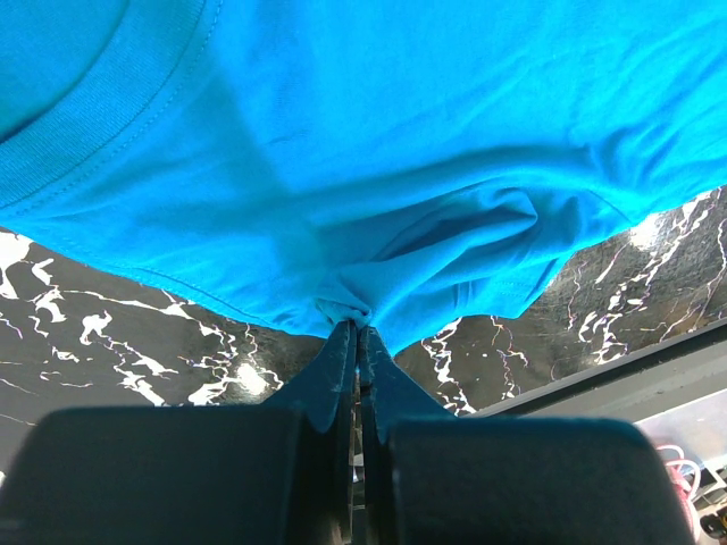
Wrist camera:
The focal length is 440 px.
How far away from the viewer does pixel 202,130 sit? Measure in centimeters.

14.7

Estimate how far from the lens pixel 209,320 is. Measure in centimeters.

21.3

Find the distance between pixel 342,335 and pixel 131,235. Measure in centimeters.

9.4

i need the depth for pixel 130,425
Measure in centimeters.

3.3

